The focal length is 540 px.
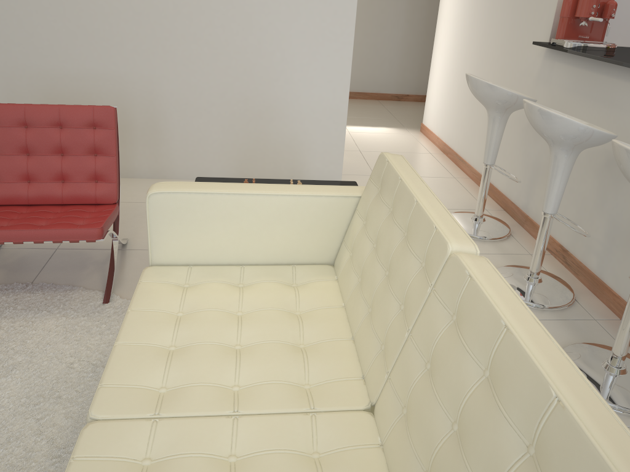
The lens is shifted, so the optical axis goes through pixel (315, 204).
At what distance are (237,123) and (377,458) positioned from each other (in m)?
3.11

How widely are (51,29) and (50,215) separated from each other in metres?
1.70

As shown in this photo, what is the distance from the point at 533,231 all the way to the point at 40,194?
297 centimetres

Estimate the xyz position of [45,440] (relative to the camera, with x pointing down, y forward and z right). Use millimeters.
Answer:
(782, 1800, -892)

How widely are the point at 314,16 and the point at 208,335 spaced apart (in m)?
2.77

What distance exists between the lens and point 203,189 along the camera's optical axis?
1.99 meters

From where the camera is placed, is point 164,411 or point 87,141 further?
point 87,141

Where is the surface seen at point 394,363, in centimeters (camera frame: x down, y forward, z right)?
(40, 138, 20)

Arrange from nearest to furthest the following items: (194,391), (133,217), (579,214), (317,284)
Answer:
(194,391) → (317,284) → (579,214) → (133,217)

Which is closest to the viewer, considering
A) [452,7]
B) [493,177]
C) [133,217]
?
[133,217]

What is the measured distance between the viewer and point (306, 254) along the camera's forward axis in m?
2.12

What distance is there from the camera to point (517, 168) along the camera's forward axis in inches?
152

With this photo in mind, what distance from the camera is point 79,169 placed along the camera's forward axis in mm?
2787

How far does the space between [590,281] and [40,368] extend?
273cm

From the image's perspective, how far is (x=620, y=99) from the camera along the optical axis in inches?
110

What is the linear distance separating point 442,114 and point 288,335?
4150 millimetres

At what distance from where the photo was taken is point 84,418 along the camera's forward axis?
1.90m

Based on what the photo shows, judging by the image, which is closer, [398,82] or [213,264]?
[213,264]

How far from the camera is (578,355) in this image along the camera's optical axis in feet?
7.77

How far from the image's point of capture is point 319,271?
2.09 meters

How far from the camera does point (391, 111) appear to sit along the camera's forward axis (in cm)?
696

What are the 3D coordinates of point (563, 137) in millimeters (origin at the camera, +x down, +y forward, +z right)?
(-303, 2505, 1145)

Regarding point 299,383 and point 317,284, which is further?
point 317,284
